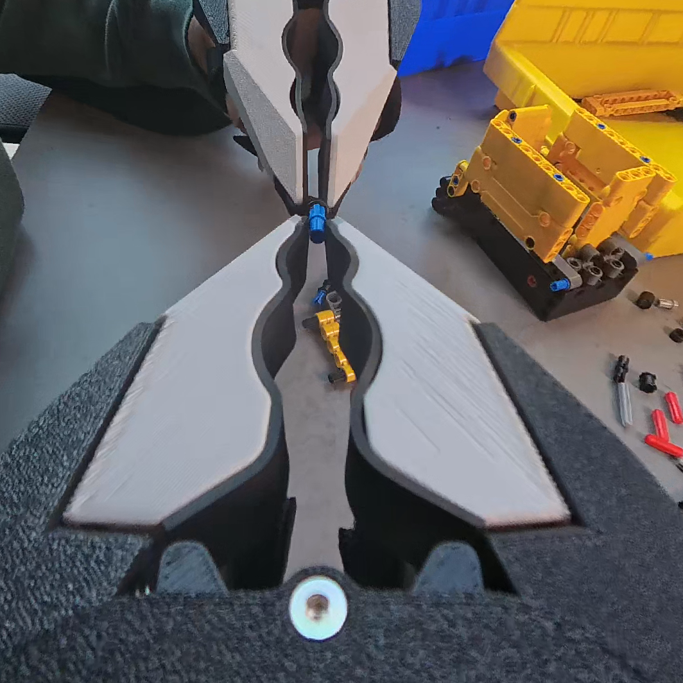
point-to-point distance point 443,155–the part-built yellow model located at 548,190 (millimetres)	137
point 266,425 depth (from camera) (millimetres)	77
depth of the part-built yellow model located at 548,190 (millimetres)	248
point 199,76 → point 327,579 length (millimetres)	303
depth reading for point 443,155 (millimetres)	366
